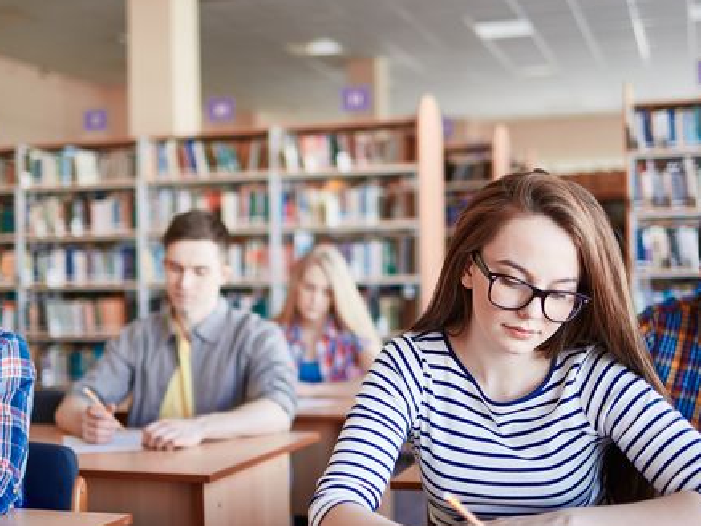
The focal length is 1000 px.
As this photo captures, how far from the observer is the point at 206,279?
3.24 meters

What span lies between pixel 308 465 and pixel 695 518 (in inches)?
93.7

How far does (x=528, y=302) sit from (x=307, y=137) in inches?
212

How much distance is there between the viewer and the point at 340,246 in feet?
22.2

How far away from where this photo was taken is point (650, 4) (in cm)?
949

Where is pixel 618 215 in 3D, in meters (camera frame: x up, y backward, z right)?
(0.55, -11.61, 3.09)

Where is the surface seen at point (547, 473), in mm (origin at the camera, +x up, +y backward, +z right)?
(-354, -1692, 331)

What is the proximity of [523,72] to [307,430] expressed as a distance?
990 cm

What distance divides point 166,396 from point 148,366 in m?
0.12

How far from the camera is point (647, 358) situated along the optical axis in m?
1.70

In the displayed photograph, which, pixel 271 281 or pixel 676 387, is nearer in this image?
pixel 676 387

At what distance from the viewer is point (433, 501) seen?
1.81 metres

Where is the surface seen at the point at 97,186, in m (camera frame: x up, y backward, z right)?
(0.55, -7.07, -1.82)

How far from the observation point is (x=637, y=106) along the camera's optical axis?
6.34m

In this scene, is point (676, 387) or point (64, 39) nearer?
point (676, 387)

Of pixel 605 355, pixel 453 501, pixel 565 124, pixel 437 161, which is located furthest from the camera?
pixel 565 124

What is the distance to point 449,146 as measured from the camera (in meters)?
7.58

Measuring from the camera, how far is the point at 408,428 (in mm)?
1716

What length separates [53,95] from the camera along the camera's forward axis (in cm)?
1164

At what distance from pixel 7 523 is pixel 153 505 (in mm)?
744

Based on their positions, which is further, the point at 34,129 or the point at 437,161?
the point at 34,129

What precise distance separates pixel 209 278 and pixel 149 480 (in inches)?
35.1

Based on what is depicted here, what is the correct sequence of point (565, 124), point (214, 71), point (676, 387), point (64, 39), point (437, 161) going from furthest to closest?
point (565, 124)
point (214, 71)
point (64, 39)
point (437, 161)
point (676, 387)
